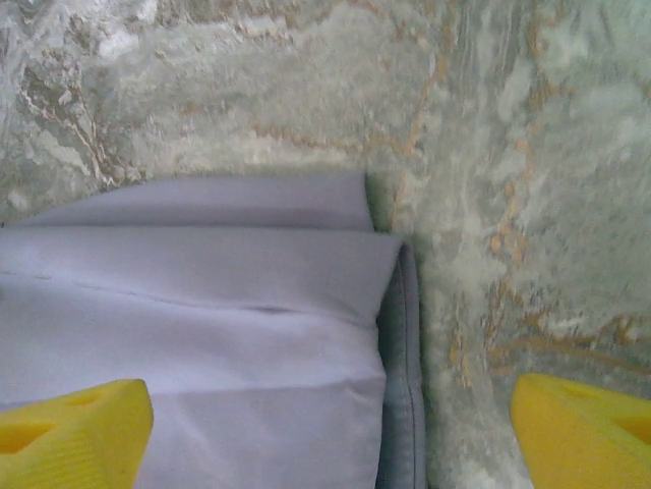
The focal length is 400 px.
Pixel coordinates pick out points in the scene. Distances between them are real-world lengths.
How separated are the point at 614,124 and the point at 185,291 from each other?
0.557 ft

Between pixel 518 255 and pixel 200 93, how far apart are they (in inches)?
6.25

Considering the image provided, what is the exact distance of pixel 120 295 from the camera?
8.31 inches

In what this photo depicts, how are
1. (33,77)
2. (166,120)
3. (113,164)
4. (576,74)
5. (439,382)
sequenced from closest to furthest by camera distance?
(576,74), (439,382), (166,120), (113,164), (33,77)

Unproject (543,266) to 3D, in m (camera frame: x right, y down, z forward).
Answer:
(0.065, 0.006, 0.118)

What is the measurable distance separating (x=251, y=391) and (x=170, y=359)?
0.167 feet

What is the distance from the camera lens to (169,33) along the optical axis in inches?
7.96

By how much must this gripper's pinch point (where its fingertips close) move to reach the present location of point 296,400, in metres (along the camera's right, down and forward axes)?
(-0.013, 0.027, 0.065)

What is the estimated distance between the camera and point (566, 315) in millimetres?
116

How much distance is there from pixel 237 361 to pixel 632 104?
16.4cm

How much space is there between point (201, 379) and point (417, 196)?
128 millimetres

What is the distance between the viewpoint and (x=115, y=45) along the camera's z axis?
8.94 inches

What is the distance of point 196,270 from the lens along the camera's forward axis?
17.9 centimetres

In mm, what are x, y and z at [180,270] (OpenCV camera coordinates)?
(-68, 12, 184)

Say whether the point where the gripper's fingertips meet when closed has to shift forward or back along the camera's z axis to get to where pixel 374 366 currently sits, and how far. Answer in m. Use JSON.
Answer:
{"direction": "forward", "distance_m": 0.047}

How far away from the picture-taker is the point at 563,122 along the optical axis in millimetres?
114

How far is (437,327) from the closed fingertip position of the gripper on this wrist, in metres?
0.056

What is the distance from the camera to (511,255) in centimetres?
12.3

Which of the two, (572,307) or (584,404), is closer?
(584,404)

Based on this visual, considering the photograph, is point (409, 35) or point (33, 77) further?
point (33, 77)

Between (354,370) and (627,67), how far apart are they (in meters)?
0.123

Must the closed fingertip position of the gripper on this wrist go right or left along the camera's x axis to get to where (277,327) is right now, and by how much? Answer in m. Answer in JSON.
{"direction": "left", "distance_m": 0.021}

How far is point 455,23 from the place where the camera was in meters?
0.129

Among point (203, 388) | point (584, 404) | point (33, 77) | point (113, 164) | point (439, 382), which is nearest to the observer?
point (584, 404)

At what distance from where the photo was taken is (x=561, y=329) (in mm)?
116

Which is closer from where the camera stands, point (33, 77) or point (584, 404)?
point (584, 404)

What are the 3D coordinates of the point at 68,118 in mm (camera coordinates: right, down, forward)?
(-168, -82, 256)
